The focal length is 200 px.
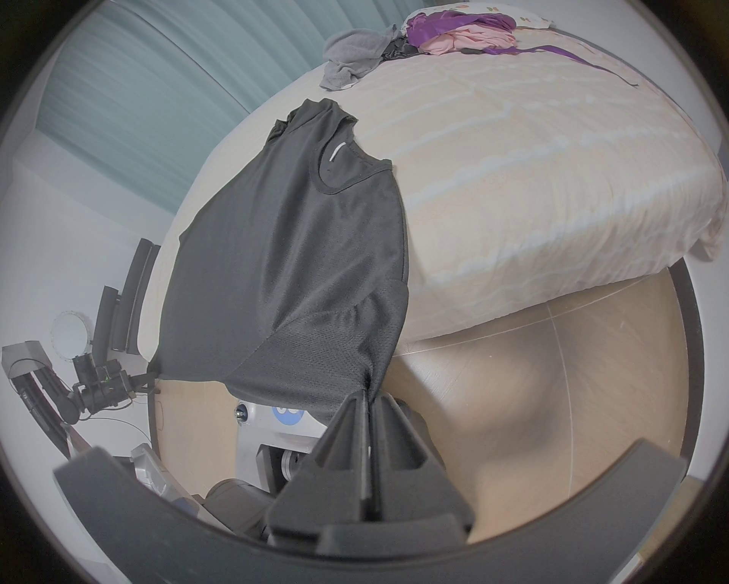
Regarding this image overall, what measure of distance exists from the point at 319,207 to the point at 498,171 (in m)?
0.172

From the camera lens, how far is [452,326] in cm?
27.9

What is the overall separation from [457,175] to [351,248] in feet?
0.370

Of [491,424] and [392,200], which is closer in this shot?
[392,200]

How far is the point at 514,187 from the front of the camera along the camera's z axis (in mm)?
122

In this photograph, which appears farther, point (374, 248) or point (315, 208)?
point (315, 208)

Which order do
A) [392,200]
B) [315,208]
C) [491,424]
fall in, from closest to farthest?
[392,200] < [315,208] < [491,424]

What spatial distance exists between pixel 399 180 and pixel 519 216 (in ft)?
0.364

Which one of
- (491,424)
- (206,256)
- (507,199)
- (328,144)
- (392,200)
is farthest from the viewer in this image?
(491,424)

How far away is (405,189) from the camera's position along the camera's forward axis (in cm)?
16.4

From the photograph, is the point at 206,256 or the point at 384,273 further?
the point at 206,256

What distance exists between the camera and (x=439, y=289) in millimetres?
167

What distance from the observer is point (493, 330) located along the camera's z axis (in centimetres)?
45.0

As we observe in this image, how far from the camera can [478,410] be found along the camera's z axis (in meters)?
0.397

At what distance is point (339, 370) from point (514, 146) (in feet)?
0.778

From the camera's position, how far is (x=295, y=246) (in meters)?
0.192

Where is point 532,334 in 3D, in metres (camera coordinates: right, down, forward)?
(0.429, 0.106, 0.399)

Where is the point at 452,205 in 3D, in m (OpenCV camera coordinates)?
(0.071, -0.069, 0.142)

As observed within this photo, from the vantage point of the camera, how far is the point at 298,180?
0.718 feet

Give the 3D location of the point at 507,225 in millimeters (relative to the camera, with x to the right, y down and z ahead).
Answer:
(111, -52, 127)

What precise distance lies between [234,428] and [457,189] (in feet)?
3.814

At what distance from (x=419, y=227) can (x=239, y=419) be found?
0.527 meters

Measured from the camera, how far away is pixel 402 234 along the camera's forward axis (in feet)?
0.499
